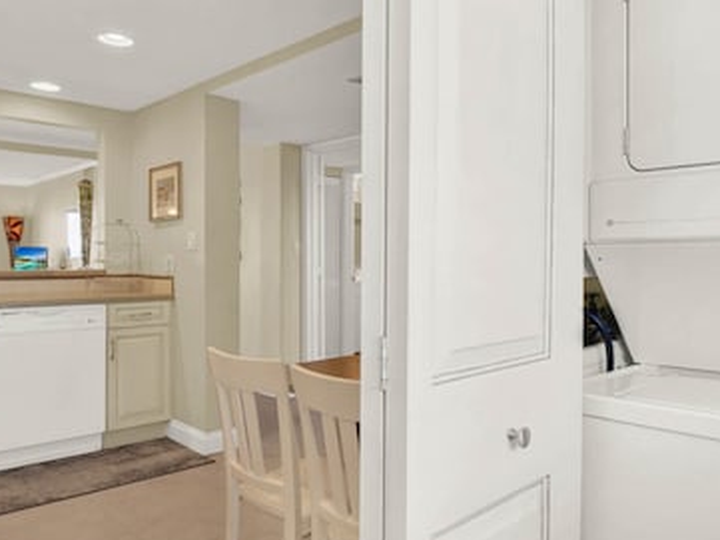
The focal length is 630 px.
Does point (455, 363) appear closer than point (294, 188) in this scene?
Yes

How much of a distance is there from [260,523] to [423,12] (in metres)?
2.45

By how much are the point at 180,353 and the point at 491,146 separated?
3387 millimetres

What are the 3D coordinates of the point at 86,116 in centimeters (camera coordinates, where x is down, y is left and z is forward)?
(-102, 179, 437)

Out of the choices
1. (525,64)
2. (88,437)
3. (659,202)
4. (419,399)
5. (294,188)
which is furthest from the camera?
(294,188)

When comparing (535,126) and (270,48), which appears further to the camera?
(270,48)

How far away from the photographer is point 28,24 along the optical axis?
9.79 feet

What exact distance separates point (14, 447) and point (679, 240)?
11.6 ft

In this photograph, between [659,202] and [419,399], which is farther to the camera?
[659,202]

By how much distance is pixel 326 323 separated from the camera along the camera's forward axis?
5671 millimetres

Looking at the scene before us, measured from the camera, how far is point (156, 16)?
9.38 feet

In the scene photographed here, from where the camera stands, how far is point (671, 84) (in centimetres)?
138

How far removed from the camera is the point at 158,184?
4.25 m

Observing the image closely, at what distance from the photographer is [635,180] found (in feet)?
4.70

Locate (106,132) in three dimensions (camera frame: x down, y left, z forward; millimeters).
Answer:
(-938, 1697, 4460)

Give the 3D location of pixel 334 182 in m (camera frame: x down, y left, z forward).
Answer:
(-0.80, 0.21, 5.75)

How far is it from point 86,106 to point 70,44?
1190 millimetres

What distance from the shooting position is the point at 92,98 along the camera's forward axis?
4217 mm

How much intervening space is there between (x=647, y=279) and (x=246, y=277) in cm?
453

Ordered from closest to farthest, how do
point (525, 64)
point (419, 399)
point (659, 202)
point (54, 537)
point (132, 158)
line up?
point (419, 399)
point (525, 64)
point (659, 202)
point (54, 537)
point (132, 158)

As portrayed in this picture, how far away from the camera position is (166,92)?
13.3ft

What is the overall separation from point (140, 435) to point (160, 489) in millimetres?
907

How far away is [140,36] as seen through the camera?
10.2ft
